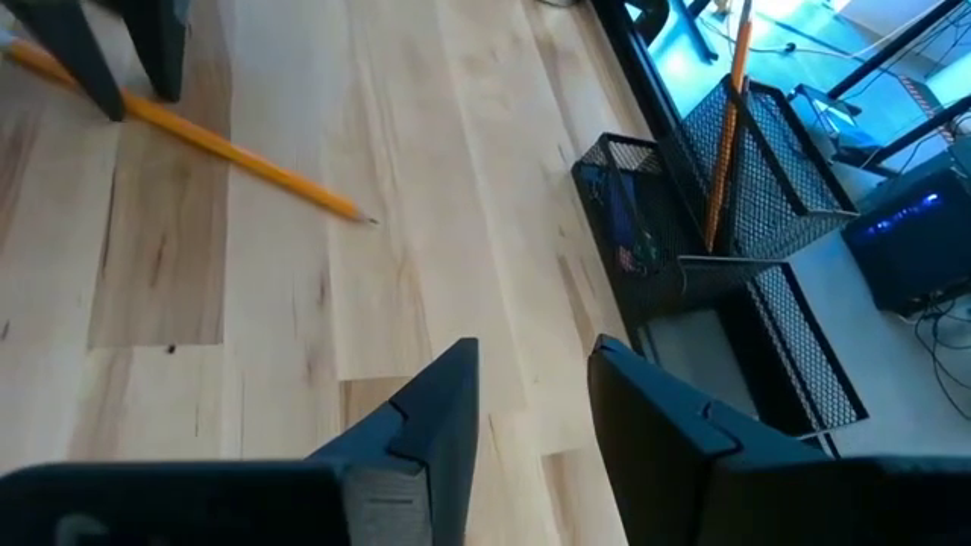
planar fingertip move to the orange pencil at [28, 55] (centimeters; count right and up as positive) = [-22, +7]
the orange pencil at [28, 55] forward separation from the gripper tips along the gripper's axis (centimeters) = 14
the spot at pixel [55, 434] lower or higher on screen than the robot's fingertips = lower
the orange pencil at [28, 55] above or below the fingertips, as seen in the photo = above
